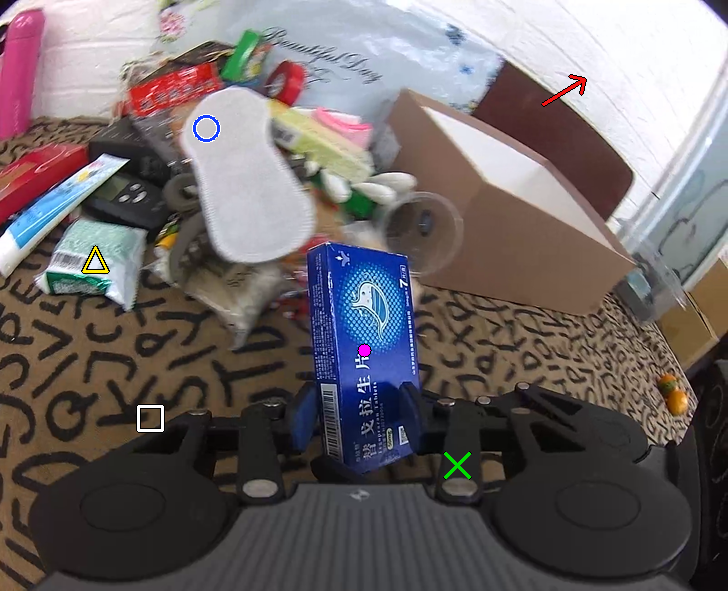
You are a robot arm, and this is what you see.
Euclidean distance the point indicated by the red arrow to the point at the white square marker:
75.9cm
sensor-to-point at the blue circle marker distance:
21.7cm
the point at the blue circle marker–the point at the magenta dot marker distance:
21.2cm
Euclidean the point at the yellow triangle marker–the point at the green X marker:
22.2cm
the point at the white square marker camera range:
14.6cm
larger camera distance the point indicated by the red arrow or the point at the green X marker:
the point indicated by the red arrow
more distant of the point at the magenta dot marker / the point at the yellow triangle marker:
the point at the yellow triangle marker
